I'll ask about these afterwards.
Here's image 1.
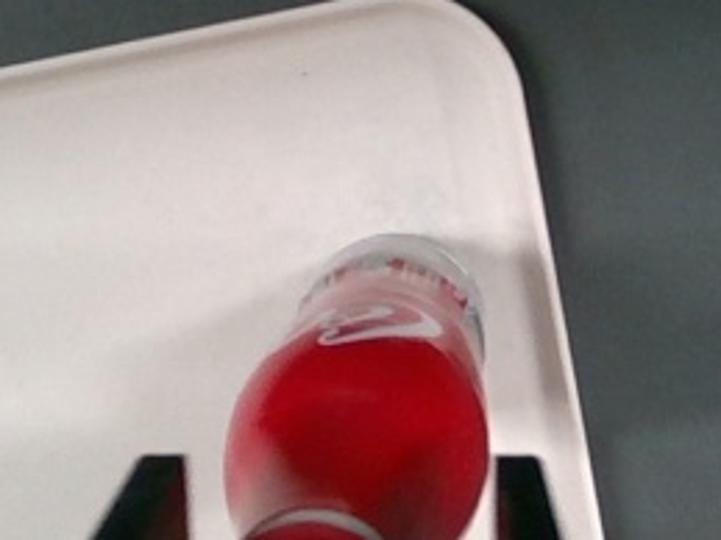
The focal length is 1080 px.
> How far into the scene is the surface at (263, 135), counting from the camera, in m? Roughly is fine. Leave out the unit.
0.31
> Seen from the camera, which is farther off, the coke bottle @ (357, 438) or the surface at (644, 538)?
surface at (644, 538)
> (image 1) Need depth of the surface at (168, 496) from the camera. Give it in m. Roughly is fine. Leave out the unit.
0.15
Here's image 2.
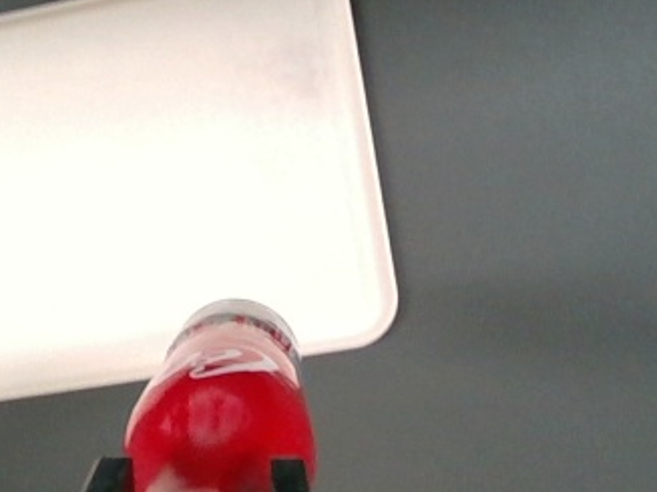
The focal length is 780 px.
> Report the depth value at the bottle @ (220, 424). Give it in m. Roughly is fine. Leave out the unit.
0.18
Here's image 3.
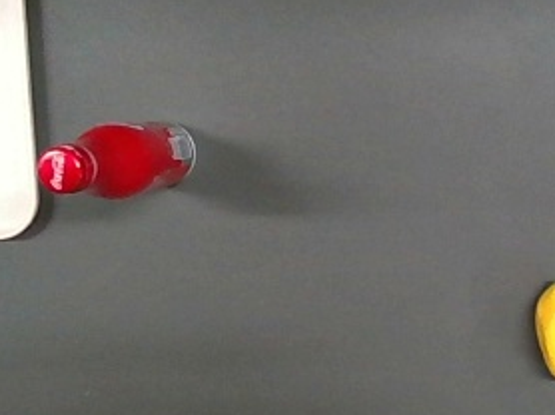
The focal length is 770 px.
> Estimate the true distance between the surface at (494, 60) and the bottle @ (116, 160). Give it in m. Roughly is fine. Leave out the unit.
0.30
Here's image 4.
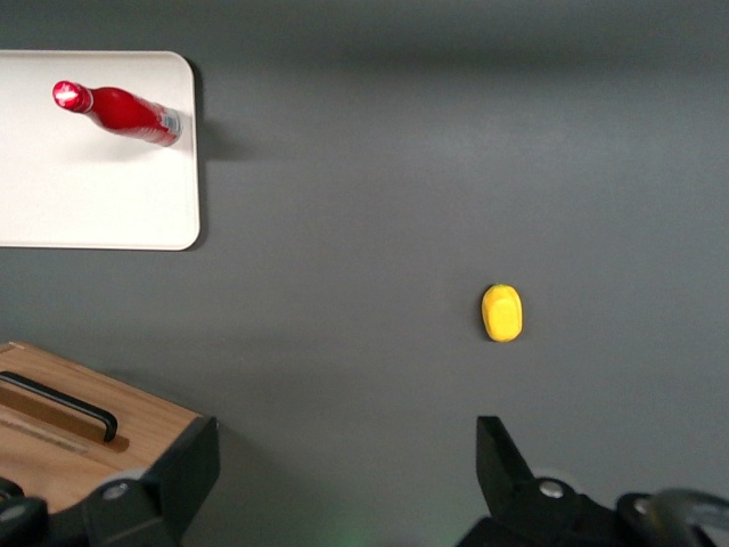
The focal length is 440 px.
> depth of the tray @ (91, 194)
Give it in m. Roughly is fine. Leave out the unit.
0.62
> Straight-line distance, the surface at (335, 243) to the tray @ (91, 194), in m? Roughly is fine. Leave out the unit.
0.36
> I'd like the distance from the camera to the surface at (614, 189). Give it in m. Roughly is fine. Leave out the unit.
0.59
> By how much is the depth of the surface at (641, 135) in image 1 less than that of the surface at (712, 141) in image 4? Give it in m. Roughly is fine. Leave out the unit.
0.28
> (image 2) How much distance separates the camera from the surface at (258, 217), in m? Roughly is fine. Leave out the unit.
0.53
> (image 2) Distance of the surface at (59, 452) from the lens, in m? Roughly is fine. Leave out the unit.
0.56
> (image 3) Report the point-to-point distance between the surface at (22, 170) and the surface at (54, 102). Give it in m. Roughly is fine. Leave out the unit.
0.06
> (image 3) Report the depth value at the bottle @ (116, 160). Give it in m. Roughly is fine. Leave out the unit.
0.49
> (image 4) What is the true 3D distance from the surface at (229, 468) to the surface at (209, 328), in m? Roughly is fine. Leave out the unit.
0.23
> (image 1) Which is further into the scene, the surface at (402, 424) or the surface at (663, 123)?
surface at (663, 123)
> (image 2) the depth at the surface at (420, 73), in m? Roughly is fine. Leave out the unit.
0.52
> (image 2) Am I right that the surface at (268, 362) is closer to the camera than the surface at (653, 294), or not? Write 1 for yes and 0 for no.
1
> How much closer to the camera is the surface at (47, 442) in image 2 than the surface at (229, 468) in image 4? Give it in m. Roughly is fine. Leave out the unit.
0.13
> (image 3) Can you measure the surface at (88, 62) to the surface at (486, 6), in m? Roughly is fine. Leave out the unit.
0.32
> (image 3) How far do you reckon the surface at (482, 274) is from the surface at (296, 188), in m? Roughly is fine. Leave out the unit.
0.16
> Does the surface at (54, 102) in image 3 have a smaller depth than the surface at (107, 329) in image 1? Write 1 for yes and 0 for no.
0
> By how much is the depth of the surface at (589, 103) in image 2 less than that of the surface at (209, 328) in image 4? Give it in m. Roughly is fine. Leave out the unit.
0.12
